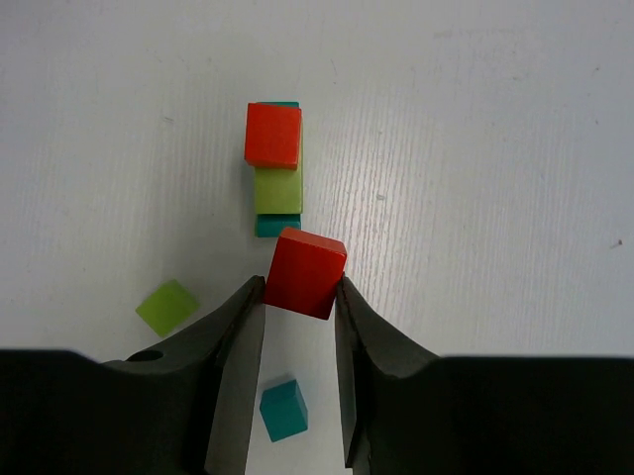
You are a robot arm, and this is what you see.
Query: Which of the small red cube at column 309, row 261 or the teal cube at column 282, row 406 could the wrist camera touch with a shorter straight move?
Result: The small red cube.
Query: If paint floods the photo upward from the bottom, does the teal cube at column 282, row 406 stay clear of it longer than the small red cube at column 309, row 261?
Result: No.
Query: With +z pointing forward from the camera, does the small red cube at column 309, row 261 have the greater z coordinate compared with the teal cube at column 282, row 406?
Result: No.
